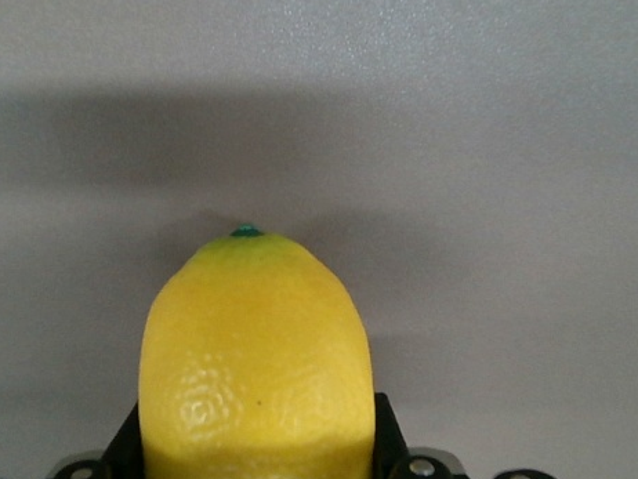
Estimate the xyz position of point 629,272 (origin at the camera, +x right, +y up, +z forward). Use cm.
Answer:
(10.5, -1.1, 18.4)

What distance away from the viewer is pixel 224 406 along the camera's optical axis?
0.12m

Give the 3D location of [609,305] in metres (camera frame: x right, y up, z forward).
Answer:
(0.100, -0.023, 0.187)

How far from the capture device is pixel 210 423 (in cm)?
11.5

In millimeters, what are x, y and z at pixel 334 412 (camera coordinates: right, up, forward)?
(3, -39, 121)

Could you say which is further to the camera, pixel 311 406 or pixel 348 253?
pixel 348 253

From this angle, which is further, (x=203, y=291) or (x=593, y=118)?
(x=593, y=118)

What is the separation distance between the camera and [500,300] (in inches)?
7.20

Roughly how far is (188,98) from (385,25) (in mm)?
61

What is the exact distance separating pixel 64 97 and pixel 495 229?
13.9cm

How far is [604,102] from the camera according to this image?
16.6 centimetres

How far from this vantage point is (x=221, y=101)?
0.16 metres

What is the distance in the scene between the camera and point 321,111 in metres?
0.16

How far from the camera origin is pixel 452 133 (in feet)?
0.54

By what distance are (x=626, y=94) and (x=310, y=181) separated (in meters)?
0.10

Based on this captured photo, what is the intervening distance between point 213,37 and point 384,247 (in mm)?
83

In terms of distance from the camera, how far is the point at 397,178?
0.549 feet

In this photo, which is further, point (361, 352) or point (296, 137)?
point (296, 137)

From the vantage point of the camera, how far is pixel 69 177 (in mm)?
159

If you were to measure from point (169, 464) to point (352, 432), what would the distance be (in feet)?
0.14

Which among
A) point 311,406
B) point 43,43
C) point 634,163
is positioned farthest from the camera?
point 634,163

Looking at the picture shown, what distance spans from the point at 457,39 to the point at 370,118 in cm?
3.4

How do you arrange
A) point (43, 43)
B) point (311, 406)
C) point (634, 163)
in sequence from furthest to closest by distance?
point (634, 163) > point (43, 43) > point (311, 406)
